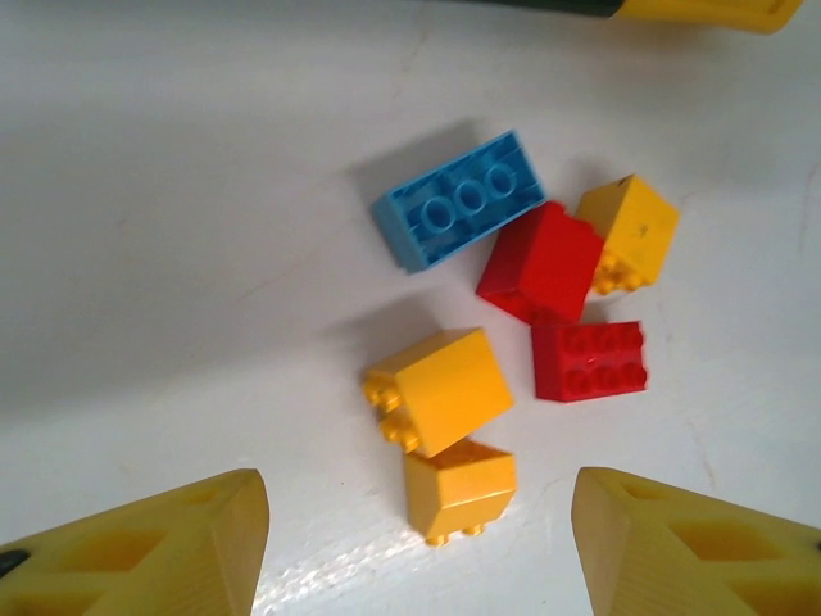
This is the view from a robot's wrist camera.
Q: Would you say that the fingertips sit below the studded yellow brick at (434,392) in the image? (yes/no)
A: yes
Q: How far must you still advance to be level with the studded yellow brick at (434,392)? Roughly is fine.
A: about 7 centimetres
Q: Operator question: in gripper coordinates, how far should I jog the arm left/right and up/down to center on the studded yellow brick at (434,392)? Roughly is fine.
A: right 1 centimetre, down 3 centimetres
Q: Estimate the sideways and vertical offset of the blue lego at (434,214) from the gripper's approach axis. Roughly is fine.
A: right 1 centimetre and up 2 centimetres
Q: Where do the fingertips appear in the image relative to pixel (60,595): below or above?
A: above
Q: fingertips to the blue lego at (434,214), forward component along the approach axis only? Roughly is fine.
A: about 12 centimetres
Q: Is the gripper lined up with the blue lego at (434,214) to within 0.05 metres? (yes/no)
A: yes
